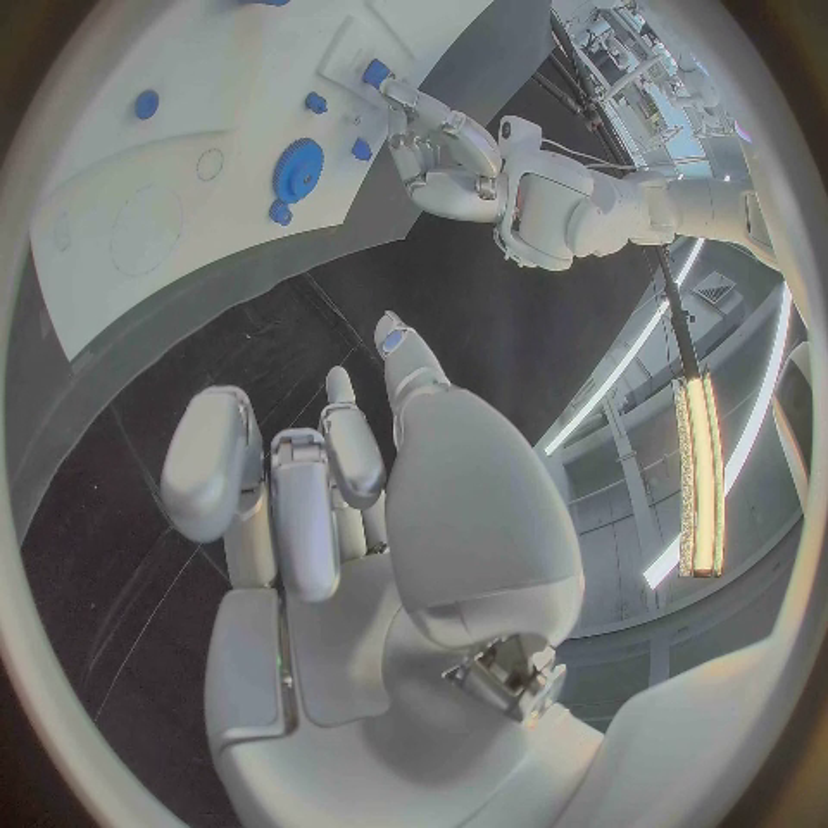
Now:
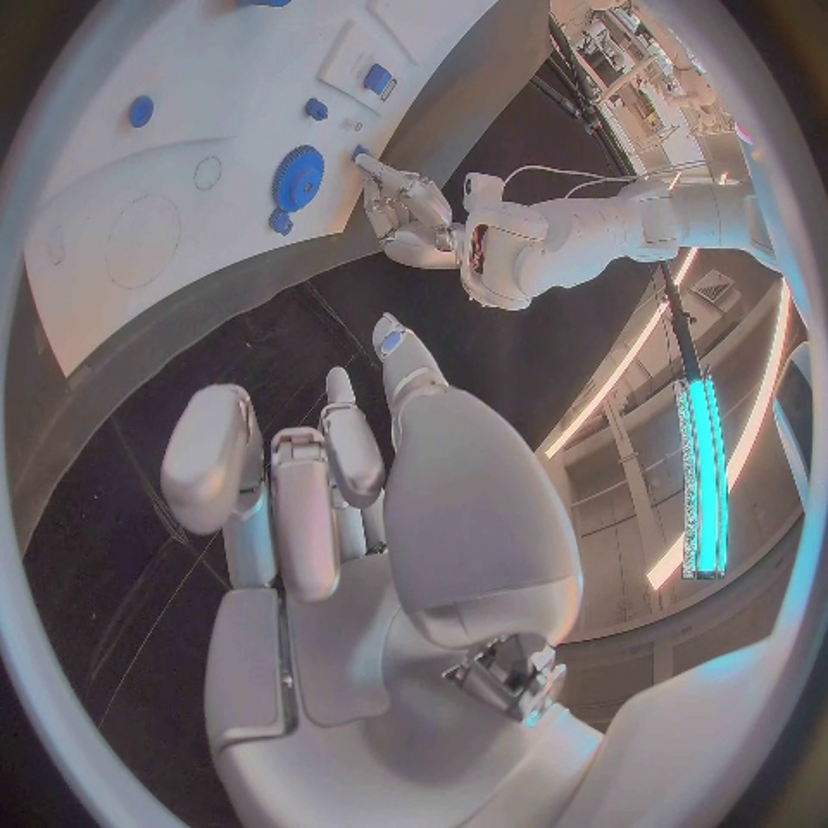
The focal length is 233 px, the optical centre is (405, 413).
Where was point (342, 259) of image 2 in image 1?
[341, 251]
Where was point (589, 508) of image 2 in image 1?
[587, 506]
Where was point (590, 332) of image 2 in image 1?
[590, 329]
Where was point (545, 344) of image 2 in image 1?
[545, 340]
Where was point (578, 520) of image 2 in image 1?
[576, 518]
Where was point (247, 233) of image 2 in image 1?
[247, 224]
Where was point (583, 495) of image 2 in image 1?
[581, 493]
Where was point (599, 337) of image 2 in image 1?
[599, 334]
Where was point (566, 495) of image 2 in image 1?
[565, 494]
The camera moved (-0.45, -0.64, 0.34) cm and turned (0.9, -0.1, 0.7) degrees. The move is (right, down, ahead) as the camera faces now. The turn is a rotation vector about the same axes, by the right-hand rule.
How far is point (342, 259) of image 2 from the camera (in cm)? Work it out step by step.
Same point in image 1: (341, 251)
Lens distortion: too large to triangulate
Depth by eye ≈ 42.7 cm
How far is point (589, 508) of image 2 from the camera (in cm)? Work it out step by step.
Same point in image 1: (587, 506)
Lens distortion: too large to triangulate
Depth by eye ≈ 221.8 cm
